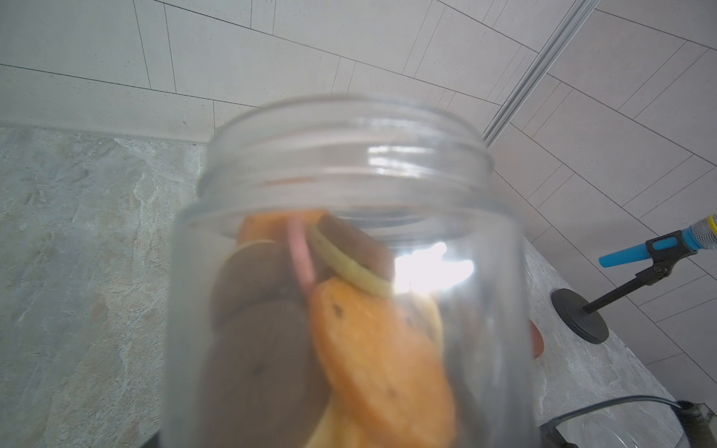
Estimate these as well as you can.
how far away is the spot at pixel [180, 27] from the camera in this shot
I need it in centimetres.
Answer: 38.8
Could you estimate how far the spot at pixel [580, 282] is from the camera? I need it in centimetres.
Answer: 63.2
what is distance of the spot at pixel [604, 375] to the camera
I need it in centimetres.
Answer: 44.9
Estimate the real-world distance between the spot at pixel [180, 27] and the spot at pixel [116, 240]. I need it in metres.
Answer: 0.319
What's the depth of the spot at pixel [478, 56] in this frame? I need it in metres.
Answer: 0.607
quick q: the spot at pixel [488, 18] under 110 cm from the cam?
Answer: Yes
